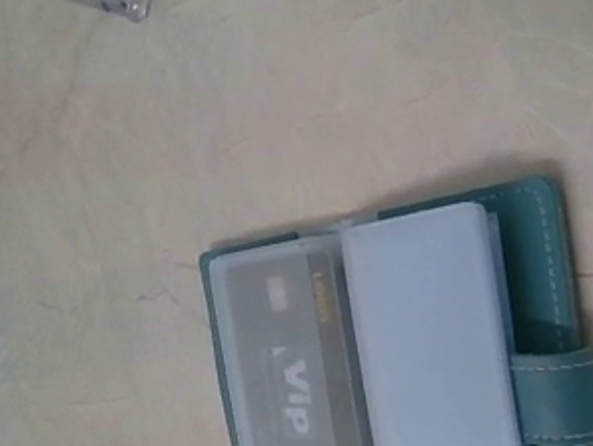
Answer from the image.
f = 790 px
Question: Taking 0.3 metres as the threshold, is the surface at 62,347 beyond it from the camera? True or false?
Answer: True.

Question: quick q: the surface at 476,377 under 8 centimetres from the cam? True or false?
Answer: False.

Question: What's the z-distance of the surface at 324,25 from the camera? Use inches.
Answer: I'd say 9.6 inches.

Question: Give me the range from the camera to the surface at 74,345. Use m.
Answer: Maybe 0.418 metres.

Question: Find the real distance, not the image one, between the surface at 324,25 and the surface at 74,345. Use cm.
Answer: That's roughly 24.6 centimetres.

